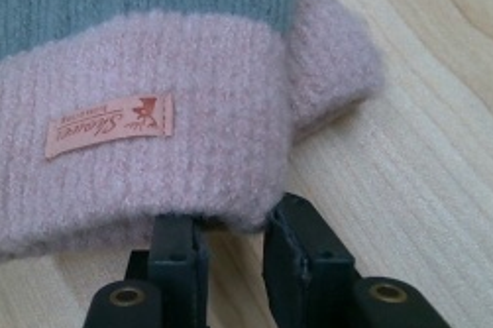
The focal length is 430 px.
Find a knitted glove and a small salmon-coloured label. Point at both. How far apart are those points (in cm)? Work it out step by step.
Knitted glove: pixel (156, 34), depth ≈ 8.7 cm
Small salmon-coloured label: pixel (134, 116), depth ≈ 8.2 cm
Difference in the image plane ≈ 1.8 cm
Depth difference = 8.7 - 8.2 = 0.5 cm
Total distance = sqrt(difference in the image plane^2 + depth difference^2) = sqrt(1.8^2 + 0.5^2) = 1.9 cm
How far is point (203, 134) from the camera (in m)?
0.079
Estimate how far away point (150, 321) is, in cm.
6.1
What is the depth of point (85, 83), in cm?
8.6
